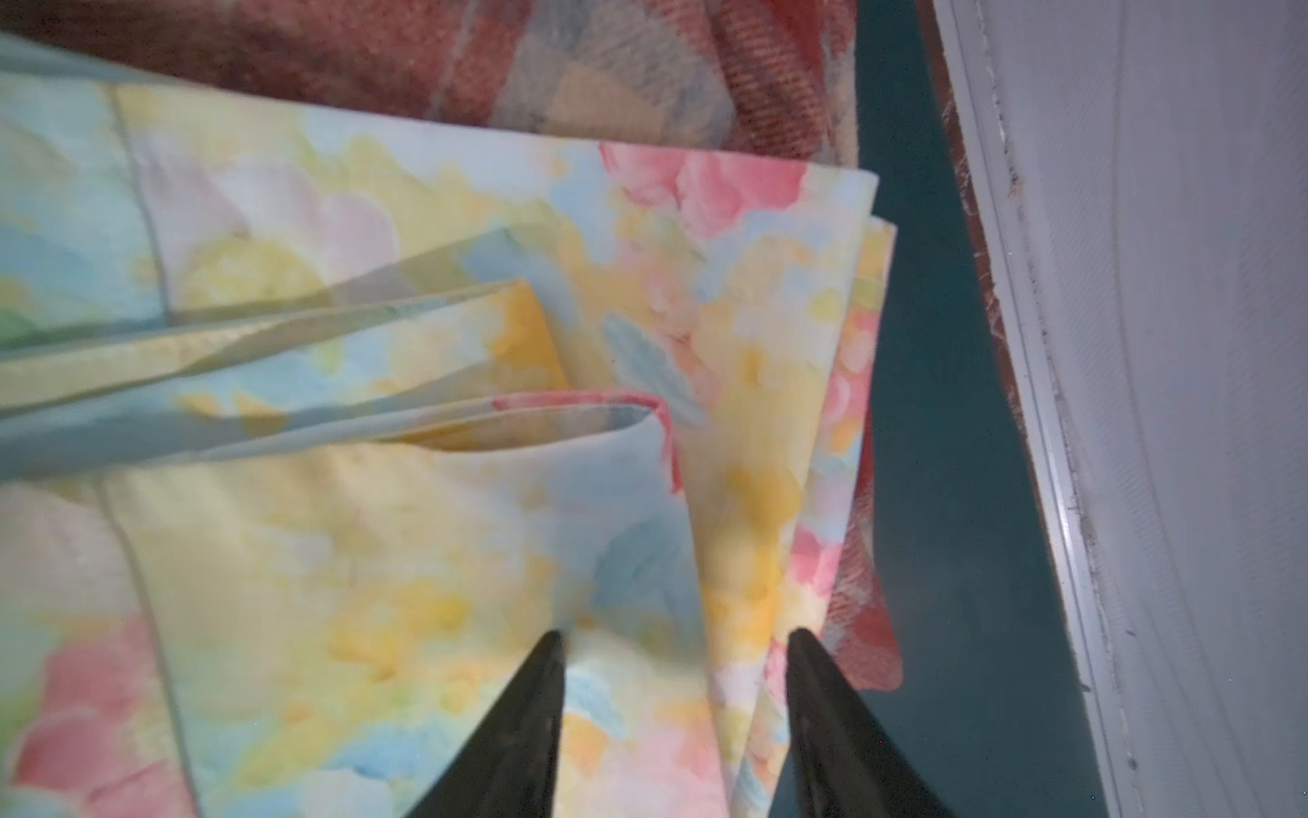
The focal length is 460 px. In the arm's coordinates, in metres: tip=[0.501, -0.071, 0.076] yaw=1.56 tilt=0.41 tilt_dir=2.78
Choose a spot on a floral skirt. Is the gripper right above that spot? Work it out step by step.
Floral skirt: at (424, 532)
Going straight down, the gripper lands at: (659, 663)
Offset right in the image ≈ -0.045 m
Offset up in the image ≈ 0.029 m
Image right, in the arm's axes = (cos(yaw), sin(yaw)) = (cos(1.56), sin(1.56)) = (0.011, 1.000)
Image up, in the arm's axes = (-sin(yaw), cos(yaw)) = (-1.000, 0.011)
Move = offset right × image right + offset up × image up = -0.045 × (0.011, 1.000) + 0.029 × (-1.000, 0.011) = (-0.029, -0.045) m
Goal = tip + move = (0.501, -0.071) + (-0.029, -0.045) = (0.472, -0.116) m
Length of the move = √((-0.029)² + (-0.045)²) = 0.054 m
Lined up (within 0.02 m)? 0.054 ≥ 0.02, so no
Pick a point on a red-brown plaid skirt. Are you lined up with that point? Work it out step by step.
Red-brown plaid skirt: at (566, 64)
Going straight down, the gripper lands at: (659, 663)
Offset right in the image ≈ -0.018 m
Offset up in the image ≈ 0.116 m
Image right, in the arm's axes = (cos(yaw), sin(yaw)) = (cos(1.56), sin(1.56)) = (0.011, 1.000)
Image up, in the arm's axes = (-sin(yaw), cos(yaw)) = (-1.000, 0.011)
Move = offset right × image right + offset up × image up = -0.018 × (0.011, 1.000) + 0.116 × (-1.000, 0.011) = (-0.116, -0.017) m
Goal = tip + move = (0.501, -0.071) + (-0.116, -0.017) = (0.385, -0.088) m
Length of the move = √((-0.116)² + (-0.017)²) = 0.117 m
Lined up (within 0.02 m)? 0.117 ≥ 0.02, so no
